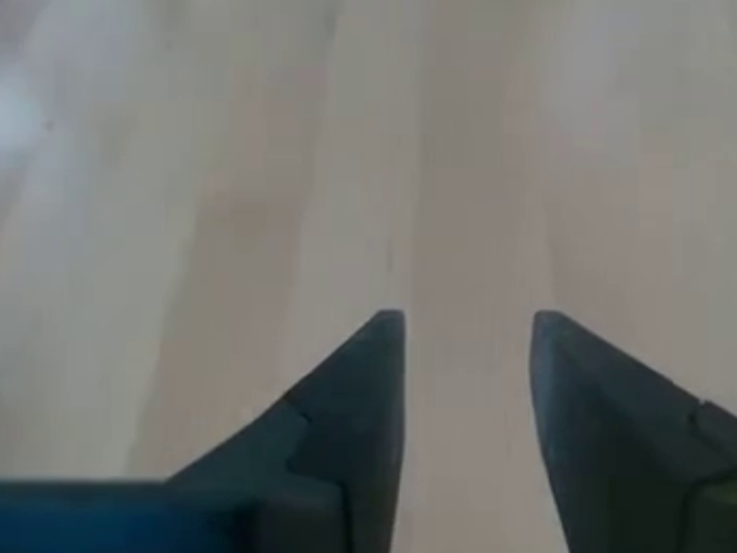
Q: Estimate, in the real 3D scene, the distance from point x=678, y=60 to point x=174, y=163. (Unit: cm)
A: 23.0
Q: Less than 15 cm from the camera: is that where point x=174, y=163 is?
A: nope
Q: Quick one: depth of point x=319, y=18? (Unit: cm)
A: 36.3
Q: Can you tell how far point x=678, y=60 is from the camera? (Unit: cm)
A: 29.7
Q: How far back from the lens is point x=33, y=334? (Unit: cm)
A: 27.0
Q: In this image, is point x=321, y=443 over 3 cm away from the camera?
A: yep
